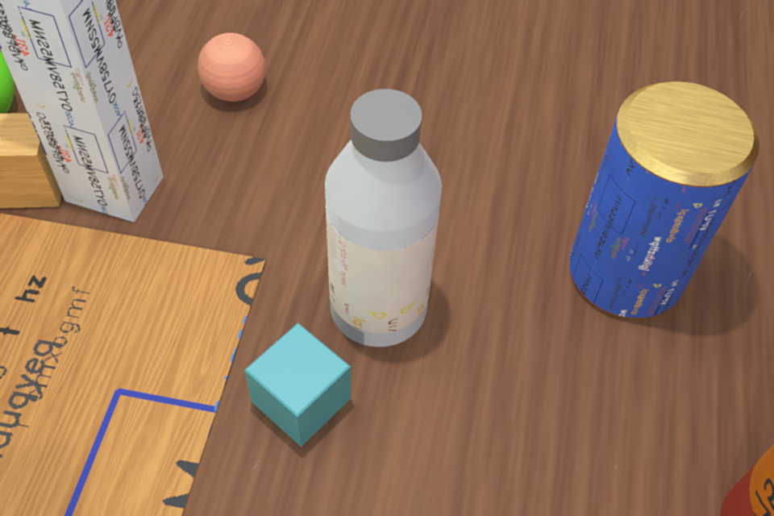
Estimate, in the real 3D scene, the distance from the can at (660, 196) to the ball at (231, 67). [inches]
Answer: 11
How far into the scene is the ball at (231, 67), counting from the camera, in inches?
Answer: 22
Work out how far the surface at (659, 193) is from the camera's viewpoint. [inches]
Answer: 16
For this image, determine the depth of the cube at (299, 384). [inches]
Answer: 17
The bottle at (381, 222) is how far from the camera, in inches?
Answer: 15
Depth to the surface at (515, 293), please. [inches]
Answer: 20
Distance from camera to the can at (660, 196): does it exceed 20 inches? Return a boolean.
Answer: False
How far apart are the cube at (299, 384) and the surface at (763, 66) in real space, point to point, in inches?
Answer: 16
